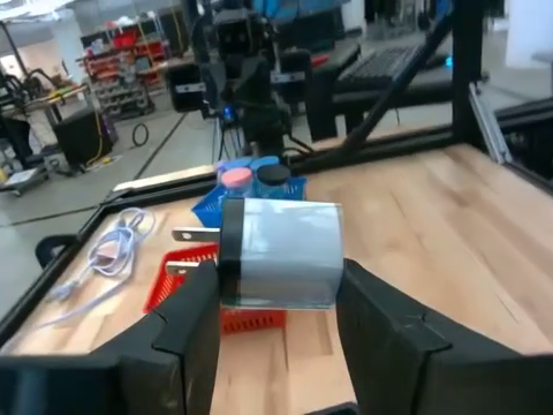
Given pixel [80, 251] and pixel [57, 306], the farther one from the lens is pixel [80, 251].
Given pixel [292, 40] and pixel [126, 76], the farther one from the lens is pixel [126, 76].
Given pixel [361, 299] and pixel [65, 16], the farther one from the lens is pixel [65, 16].
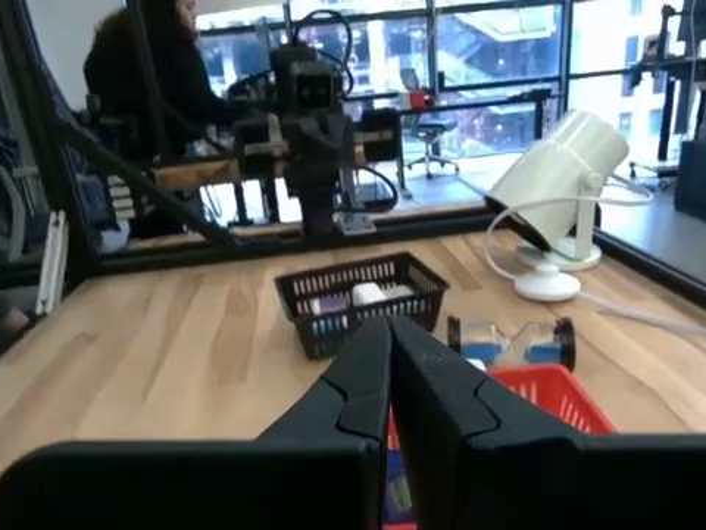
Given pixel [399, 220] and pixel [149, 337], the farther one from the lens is pixel [399, 220].
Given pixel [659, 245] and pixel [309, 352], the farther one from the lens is pixel [659, 245].
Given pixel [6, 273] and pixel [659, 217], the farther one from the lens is pixel [659, 217].
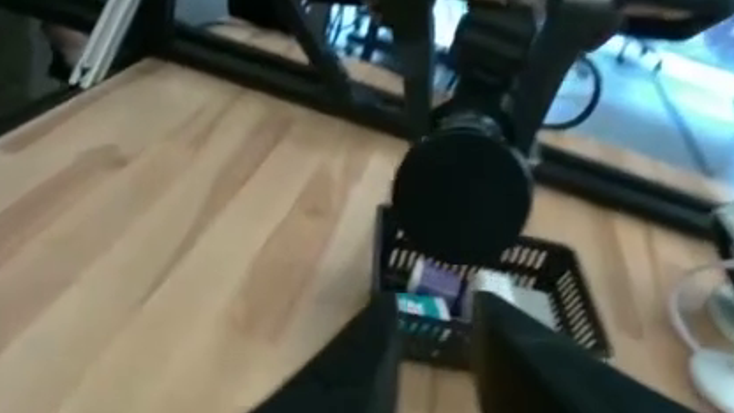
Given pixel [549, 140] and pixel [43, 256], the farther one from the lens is pixel [549, 140].
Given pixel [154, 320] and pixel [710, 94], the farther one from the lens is pixel [710, 94].
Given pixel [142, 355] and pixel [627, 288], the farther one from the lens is pixel [627, 288].
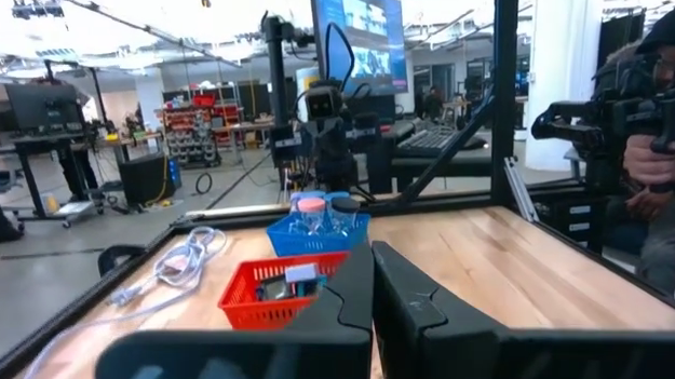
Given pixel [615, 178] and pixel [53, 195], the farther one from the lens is pixel [53, 195].
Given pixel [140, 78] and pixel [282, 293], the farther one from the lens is pixel [140, 78].
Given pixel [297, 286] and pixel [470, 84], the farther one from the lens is pixel [470, 84].
